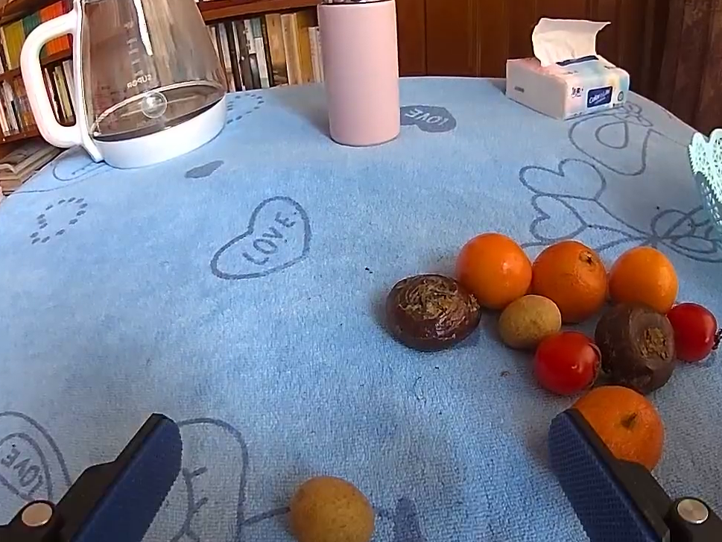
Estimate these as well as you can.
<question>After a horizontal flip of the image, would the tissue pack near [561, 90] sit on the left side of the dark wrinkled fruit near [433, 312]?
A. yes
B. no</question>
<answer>A</answer>
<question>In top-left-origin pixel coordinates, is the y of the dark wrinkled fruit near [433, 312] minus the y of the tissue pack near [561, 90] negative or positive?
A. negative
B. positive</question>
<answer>B</answer>
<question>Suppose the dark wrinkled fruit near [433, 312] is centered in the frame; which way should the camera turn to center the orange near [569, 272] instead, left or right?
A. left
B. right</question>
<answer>B</answer>
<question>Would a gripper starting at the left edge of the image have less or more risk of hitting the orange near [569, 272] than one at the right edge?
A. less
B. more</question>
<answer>A</answer>
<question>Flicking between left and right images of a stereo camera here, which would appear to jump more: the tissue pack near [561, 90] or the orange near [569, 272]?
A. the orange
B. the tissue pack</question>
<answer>A</answer>
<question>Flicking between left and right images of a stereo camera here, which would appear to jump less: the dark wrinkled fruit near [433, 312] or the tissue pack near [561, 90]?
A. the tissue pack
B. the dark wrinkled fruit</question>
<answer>A</answer>
